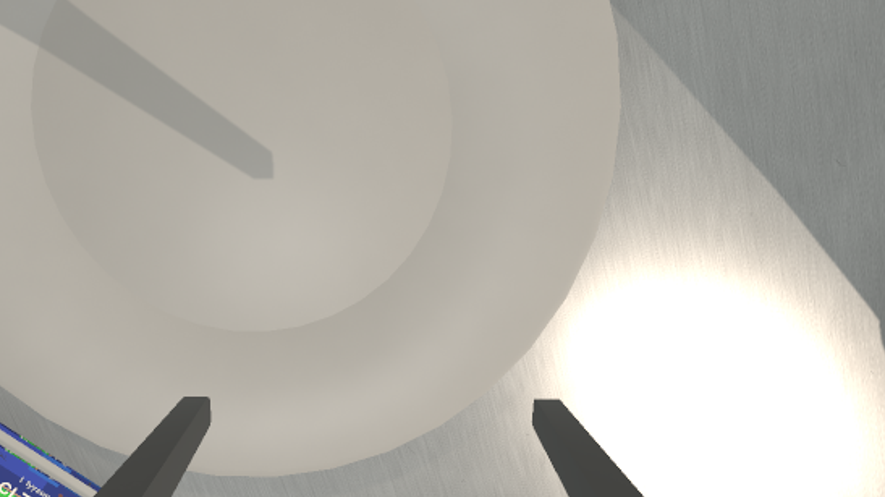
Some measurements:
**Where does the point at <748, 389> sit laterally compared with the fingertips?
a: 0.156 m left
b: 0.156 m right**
b

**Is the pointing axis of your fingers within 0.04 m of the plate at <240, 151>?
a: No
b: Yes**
a

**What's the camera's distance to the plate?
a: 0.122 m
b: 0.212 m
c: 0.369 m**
b

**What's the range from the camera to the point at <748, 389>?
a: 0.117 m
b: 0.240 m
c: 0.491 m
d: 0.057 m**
b

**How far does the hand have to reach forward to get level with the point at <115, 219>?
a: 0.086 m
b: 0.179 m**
a

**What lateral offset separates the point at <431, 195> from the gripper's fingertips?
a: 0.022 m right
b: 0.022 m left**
a

